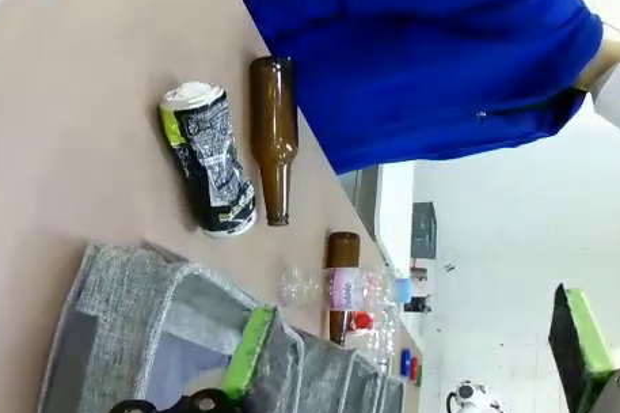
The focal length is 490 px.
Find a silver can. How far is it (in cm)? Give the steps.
Location: (209, 160)
Edge pixels: (185, 84), (228, 234)
Apparent span = √((228 - 185)² + (234 - 84)²) = 156 px
True span ≈ 13.5 cm
Distance = focal length × true span / apparent span = 490 × 13.5 / 156 = 42.4 cm
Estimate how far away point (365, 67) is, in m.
0.74
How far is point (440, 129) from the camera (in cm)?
82.4
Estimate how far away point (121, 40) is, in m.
0.35
